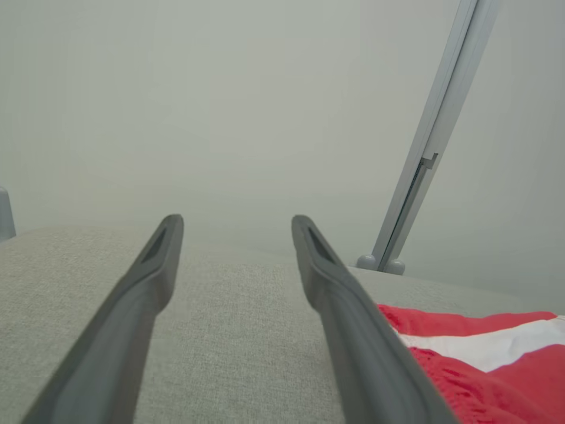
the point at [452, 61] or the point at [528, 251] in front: the point at [452, 61]
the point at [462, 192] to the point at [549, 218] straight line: 215 mm
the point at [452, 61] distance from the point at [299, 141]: 330 mm
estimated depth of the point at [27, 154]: 664 mm
